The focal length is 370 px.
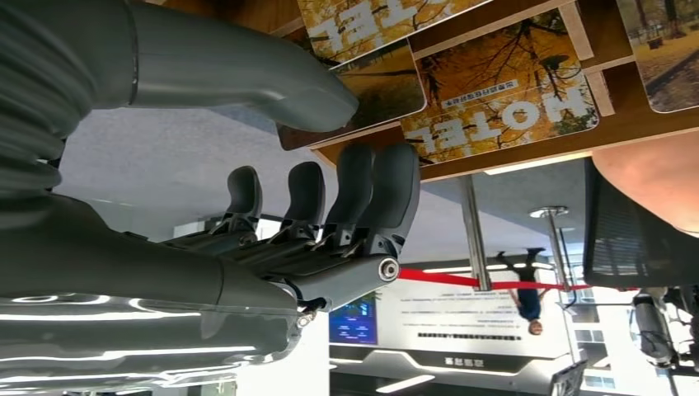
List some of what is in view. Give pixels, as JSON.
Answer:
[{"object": "cards", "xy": [498, 99]}]

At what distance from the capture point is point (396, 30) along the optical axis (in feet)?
0.35
